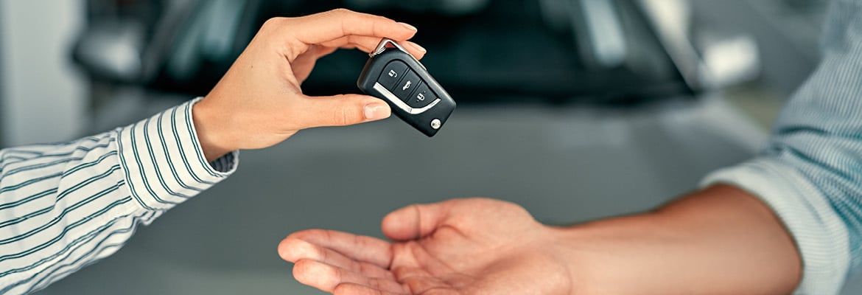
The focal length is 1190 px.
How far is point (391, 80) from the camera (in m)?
0.764
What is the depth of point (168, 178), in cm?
79.8
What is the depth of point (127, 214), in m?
0.813
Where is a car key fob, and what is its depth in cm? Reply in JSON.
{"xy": [406, 87], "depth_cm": 77.1}
